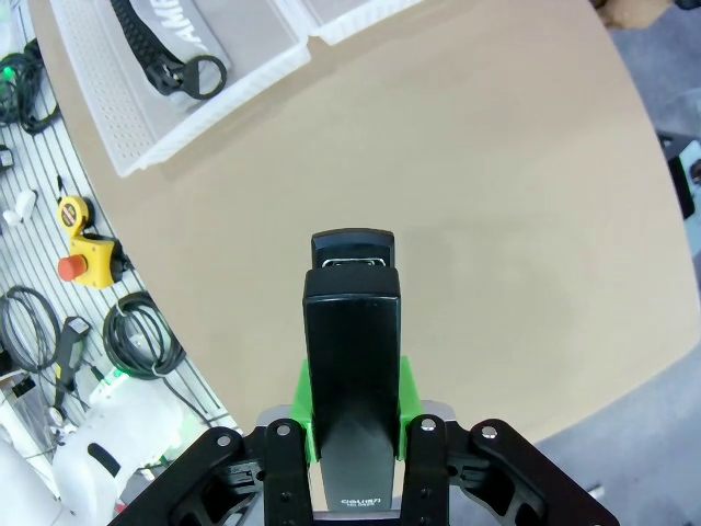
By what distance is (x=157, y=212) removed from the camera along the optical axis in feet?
1.343

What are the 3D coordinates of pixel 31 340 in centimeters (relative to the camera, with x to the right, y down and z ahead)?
(-69.8, 15.2, 65.6)

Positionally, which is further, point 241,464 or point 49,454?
point 49,454

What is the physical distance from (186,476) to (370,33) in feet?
1.246

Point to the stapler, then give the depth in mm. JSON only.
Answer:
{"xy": [351, 330], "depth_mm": 104}

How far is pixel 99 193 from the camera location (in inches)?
16.24

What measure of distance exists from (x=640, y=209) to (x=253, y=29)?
1.462 ft

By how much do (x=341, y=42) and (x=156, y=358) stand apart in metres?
0.547

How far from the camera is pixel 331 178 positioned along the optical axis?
0.378 m

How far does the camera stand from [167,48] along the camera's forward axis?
11.00 inches

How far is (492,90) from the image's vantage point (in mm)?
336

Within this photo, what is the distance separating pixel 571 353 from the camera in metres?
0.394

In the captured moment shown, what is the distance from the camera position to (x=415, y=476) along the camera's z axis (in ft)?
0.278

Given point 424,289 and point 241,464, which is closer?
point 241,464

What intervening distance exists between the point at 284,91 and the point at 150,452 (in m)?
0.561

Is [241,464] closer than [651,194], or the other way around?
[241,464]

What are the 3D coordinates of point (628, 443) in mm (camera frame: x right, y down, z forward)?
(1246, 777, 1361)

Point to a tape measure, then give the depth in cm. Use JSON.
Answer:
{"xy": [75, 216], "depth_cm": 52.7}

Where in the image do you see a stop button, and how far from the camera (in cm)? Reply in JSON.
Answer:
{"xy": [72, 267], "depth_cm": 49.1}

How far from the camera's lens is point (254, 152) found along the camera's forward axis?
38.0 centimetres
